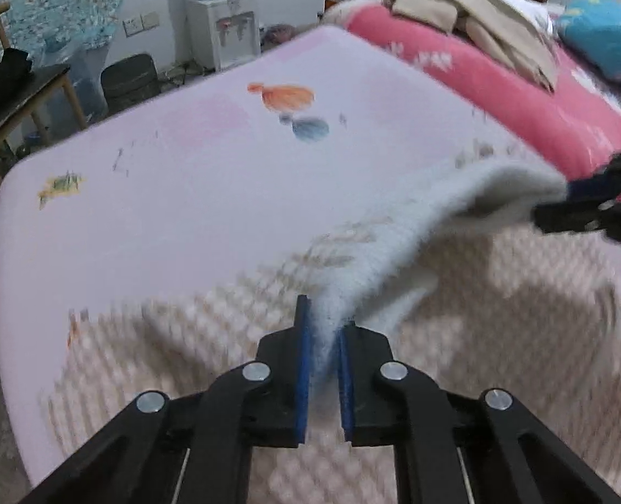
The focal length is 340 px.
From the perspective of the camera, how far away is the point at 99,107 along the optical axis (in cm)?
112.2

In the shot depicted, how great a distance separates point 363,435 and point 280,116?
346 mm

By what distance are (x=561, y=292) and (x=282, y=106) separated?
0.338 meters

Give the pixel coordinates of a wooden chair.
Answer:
(16, 110)

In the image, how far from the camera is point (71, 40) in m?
0.895

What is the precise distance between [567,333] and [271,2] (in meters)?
1.713

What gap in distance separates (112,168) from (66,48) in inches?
46.12

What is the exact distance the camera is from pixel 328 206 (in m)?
0.279

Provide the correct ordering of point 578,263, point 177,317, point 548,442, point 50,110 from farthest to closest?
point 50,110
point 578,263
point 177,317
point 548,442

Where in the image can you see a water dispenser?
(221, 20)

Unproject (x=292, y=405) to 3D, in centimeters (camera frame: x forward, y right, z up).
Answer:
(7.2, -0.4, -3.5)

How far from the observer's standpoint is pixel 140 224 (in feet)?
0.878

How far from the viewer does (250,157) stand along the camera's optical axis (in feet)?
1.035

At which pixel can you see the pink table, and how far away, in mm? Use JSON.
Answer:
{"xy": [206, 186], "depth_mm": 294}

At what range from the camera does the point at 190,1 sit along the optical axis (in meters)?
1.078

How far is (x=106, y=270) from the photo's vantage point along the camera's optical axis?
0.788 feet

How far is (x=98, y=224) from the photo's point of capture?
0.265 m

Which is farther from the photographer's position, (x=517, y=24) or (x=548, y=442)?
(x=517, y=24)

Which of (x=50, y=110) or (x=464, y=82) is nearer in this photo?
(x=464, y=82)

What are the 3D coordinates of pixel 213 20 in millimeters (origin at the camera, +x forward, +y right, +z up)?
(1095, -403, 927)

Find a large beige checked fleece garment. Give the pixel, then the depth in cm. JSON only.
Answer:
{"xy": [509, 295], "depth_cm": 20.1}
